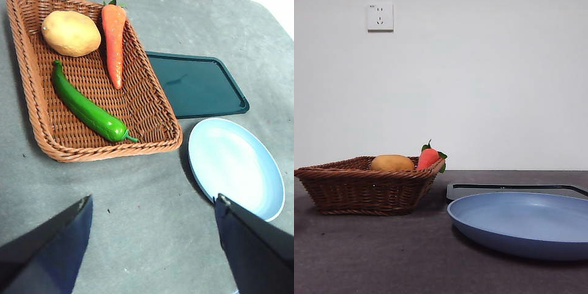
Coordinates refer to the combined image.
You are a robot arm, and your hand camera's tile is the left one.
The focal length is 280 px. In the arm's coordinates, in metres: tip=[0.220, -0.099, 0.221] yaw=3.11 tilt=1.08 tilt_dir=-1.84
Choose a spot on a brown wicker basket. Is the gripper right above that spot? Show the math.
Brown wicker basket: pixel (28, 104)
Going straight down, the gripper lands at: (69, 291)
Gap right in the picture ≈ -0.089 m
Gap up in the picture ≈ 0.166 m
Picture right, in the arm's axes = (cos(yaw), sin(yaw)) = (cos(3.11), sin(3.11)) = (-1.000, 0.032)
Picture up, in the arm's axes = (-sin(yaw), cos(yaw)) = (-0.032, -1.000)
Move = gap right * picture right + gap up * picture up = -0.089 * (-1.000, 0.032) + 0.166 * (-0.032, -1.000) = (0.084, -0.169) m
Target = tip + move = (0.220, -0.099) + (0.084, -0.169) = (0.304, -0.268) m
Distance to move = sqrt(0.084^2 + (-0.169)^2) = 0.189 m
Lined up (within 0.02 m)? 0.189 >= 0.02, so no
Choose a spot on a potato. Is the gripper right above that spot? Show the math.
Potato: pixel (71, 32)
Going straight down, the gripper lands at: (69, 291)
Gap right in the picture ≈ -0.072 m
Gap up in the picture ≈ 0.316 m
Picture right, in the arm's axes = (cos(yaw), sin(yaw)) = (cos(3.11), sin(3.11)) = (-1.000, 0.032)
Picture up, in the arm's axes = (-sin(yaw), cos(yaw)) = (-0.032, -1.000)
Move = gap right * picture right + gap up * picture up = -0.072 * (-1.000, 0.032) + 0.316 * (-0.032, -1.000) = (0.062, -0.318) m
Target = tip + move = (0.220, -0.099) + (0.062, -0.318) = (0.282, -0.417) m
Distance to move = sqrt(0.062^2 + (-0.318)^2) = 0.324 m
Lined up (within 0.02 m)? 0.324 >= 0.02, so no
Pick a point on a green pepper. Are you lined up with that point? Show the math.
Green pepper: pixel (86, 110)
Going straight down, the gripper lands at: (69, 291)
Gap right in the picture ≈ -0.026 m (measured in the arm's xy plane; from this camera angle, the point appears right of the landing spot)
Gap up in the picture ≈ 0.204 m
Picture right, in the arm's axes = (cos(yaw), sin(yaw)) = (cos(3.11), sin(3.11)) = (-1.000, 0.032)
Picture up, in the arm's axes = (-sin(yaw), cos(yaw)) = (-0.032, -1.000)
Move = gap right * picture right + gap up * picture up = -0.026 * (-1.000, 0.032) + 0.204 * (-0.032, -1.000) = (0.019, -0.205) m
Target = tip + move = (0.220, -0.099) + (0.019, -0.205) = (0.239, -0.304) m
Distance to move = sqrt(0.019^2 + (-0.205)^2) = 0.206 m
Lined up (within 0.02 m)? 0.206 >= 0.02, so no
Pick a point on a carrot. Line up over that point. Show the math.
Carrot: pixel (114, 40)
Going straight down, the gripper lands at: (69, 291)
Gap right in the picture ≈ -0.008 m (measured in the arm's xy plane; from this camera angle, the point appears right of the landing spot)
Gap up in the picture ≈ 0.349 m
Picture right, in the arm's axes = (cos(yaw), sin(yaw)) = (cos(3.11), sin(3.11)) = (-1.000, 0.032)
Picture up, in the arm's axes = (-sin(yaw), cos(yaw)) = (-0.032, -1.000)
Move = gap right * picture right + gap up * picture up = -0.008 * (-1.000, 0.032) + 0.349 * (-0.032, -1.000) = (-0.003, -0.349) m
Target = tip + move = (0.220, -0.099) + (-0.003, -0.349) = (0.217, -0.448) m
Distance to move = sqrt((-0.003)^2 + (-0.349)^2) = 0.349 m
Lined up before the move (within 0.02 m)? 0.349 >= 0.02, so no
